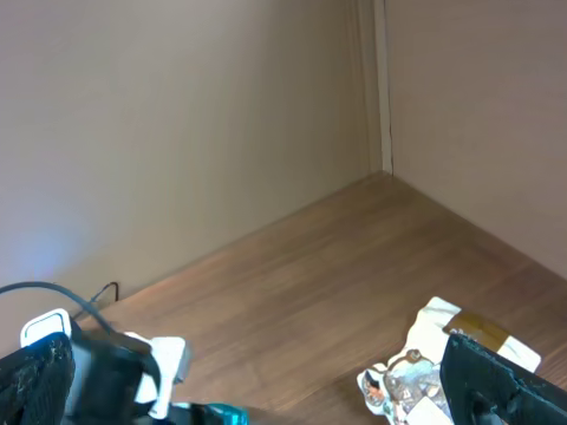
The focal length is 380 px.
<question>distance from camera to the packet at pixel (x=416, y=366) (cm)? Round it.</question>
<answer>Somewhere near 54 centimeters.</answer>
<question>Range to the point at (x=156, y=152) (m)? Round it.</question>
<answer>Approximately 0.68 meters.</answer>
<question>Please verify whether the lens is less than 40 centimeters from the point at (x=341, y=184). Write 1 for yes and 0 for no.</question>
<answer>0</answer>
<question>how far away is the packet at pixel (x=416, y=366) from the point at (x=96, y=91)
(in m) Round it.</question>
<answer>Best guess: 0.63 meters.</answer>
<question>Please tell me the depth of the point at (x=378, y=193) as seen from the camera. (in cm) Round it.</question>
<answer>Its depth is about 89 centimeters.</answer>
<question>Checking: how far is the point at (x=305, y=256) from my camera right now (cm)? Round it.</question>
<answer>That's 78 centimeters.</answer>
